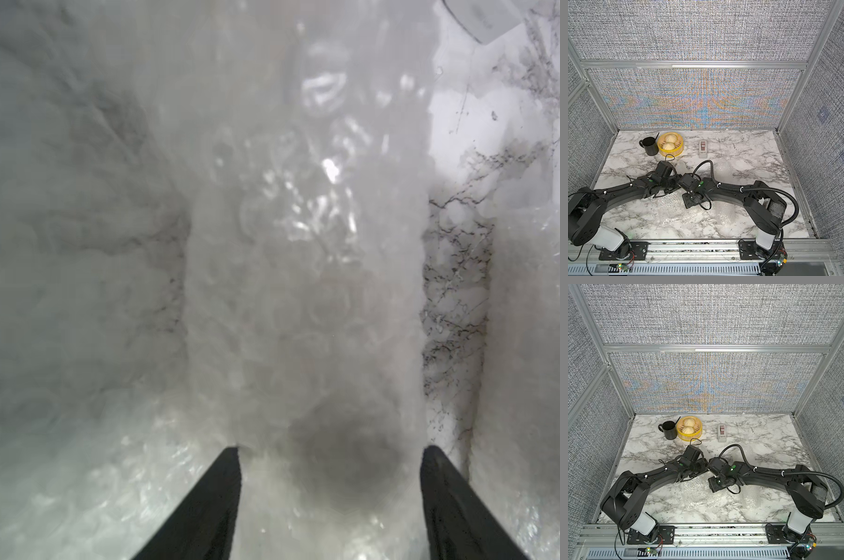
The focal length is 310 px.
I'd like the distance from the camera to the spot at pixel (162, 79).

Approx. 10.9 centimetres.

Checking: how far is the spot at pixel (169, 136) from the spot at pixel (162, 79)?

Approx. 1.6 centimetres.

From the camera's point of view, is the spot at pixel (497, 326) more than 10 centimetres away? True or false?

True.

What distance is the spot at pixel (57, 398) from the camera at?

Approx. 10.6 centimetres.

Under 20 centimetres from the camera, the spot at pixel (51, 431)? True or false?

True.

